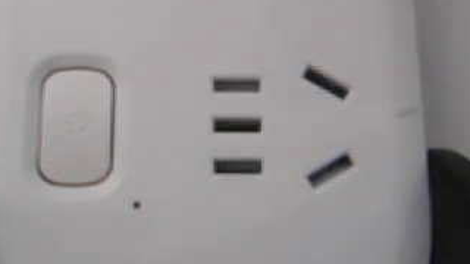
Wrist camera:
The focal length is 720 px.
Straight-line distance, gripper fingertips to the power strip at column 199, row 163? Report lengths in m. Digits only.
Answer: 0.024
